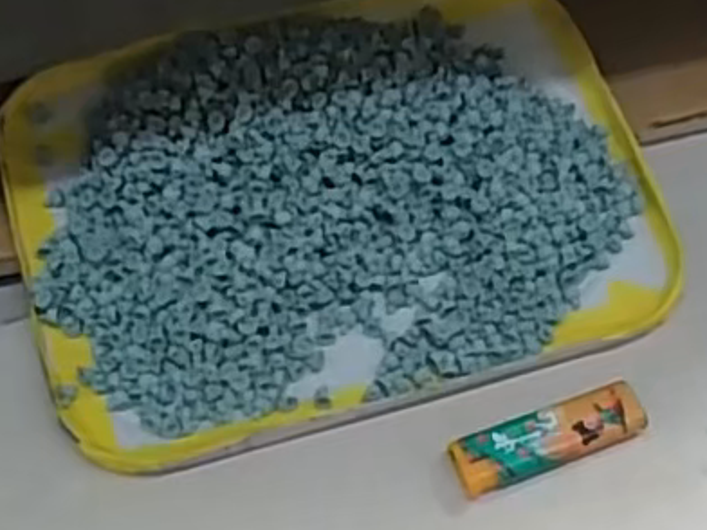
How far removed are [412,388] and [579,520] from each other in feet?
0.275

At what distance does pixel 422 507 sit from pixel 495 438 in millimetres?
40

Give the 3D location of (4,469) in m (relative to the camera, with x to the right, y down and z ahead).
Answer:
(-0.136, 0.080, 0.401)

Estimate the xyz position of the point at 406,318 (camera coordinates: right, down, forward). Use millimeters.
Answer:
(23, 23, 441)

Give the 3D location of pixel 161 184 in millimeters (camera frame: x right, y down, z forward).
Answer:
(-84, -35, 455)

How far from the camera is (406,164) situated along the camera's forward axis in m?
0.463

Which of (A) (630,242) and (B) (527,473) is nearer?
(B) (527,473)

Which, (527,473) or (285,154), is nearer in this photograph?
(527,473)

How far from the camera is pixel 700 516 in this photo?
0.396 metres

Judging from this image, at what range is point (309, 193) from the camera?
0.455 metres

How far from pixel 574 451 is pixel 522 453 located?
0.021 m

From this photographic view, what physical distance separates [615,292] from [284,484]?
0.168 meters

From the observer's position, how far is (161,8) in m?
0.540

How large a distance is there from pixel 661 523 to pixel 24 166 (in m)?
0.312

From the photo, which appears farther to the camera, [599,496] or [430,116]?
[430,116]

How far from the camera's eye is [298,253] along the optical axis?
0.441 metres

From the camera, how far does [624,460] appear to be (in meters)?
0.406

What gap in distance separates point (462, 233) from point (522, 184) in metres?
0.035

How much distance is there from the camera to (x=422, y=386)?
425 mm

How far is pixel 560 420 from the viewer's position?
0.411 meters

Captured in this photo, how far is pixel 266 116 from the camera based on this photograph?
46.8 cm
